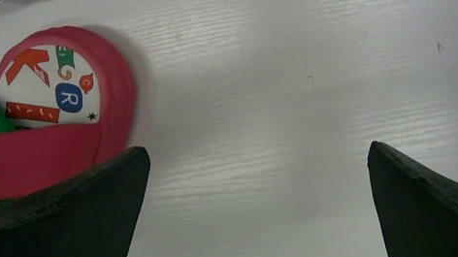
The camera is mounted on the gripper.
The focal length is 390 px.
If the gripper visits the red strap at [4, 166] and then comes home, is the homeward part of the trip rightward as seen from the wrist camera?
yes
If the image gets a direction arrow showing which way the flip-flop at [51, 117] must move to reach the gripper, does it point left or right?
right
